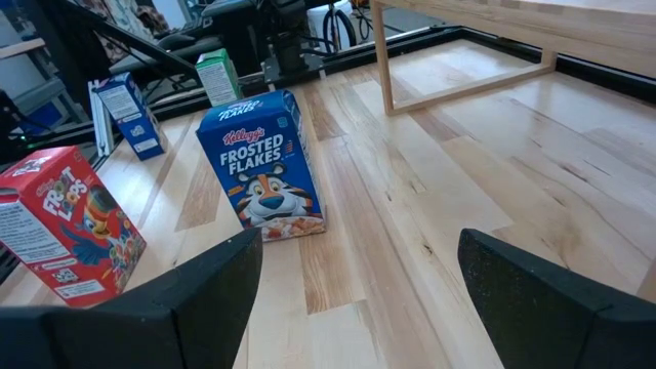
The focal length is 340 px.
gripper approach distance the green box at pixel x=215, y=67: 0.409 meters
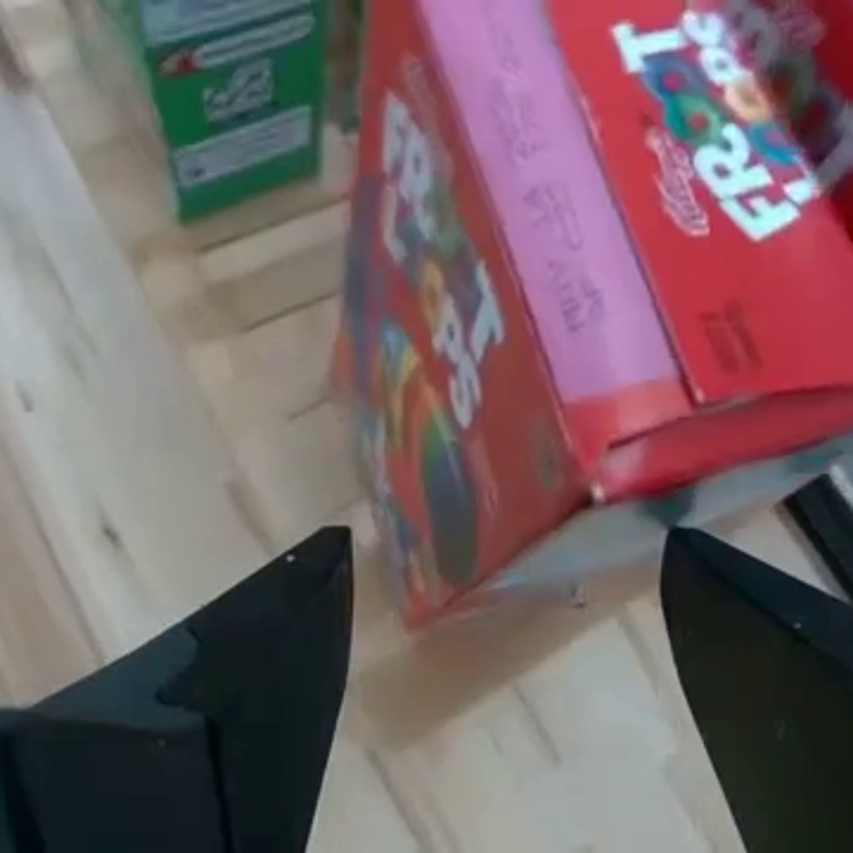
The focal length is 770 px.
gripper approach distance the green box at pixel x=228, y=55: 0.082 meters
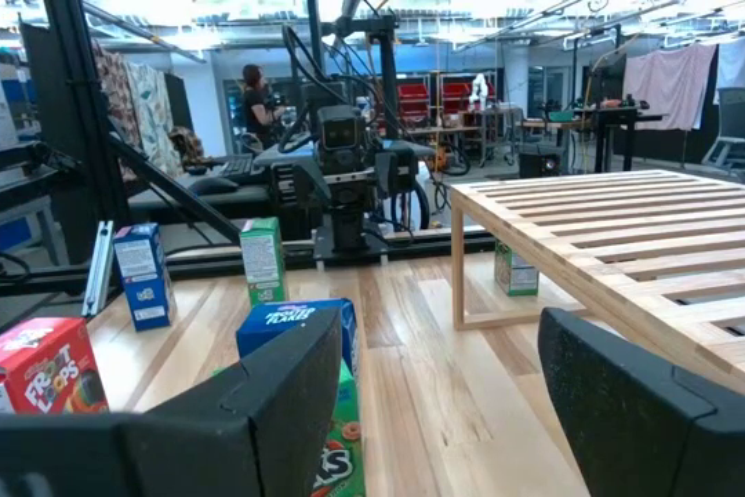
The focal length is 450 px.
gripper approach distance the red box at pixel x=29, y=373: 0.128 meters
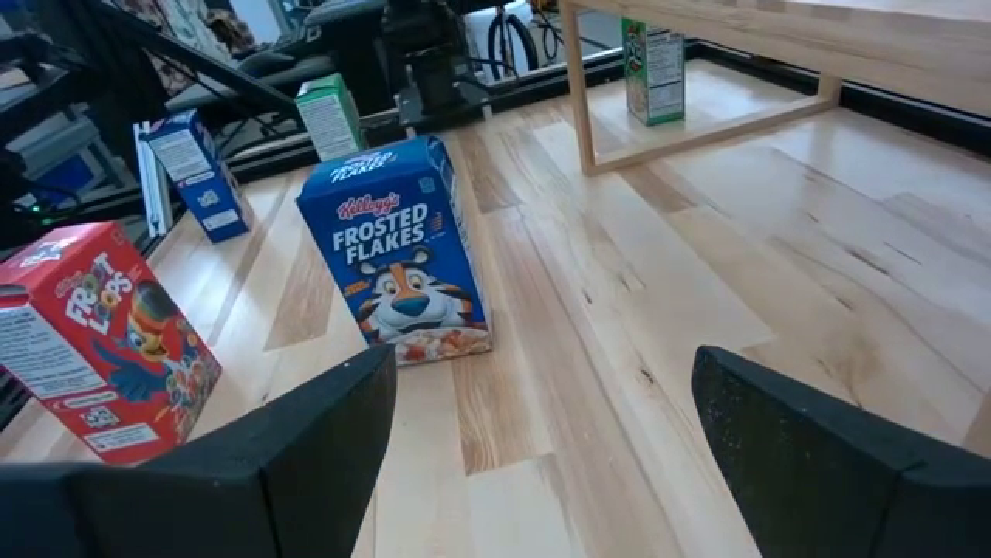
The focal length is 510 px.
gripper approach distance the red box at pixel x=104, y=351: 0.134 meters
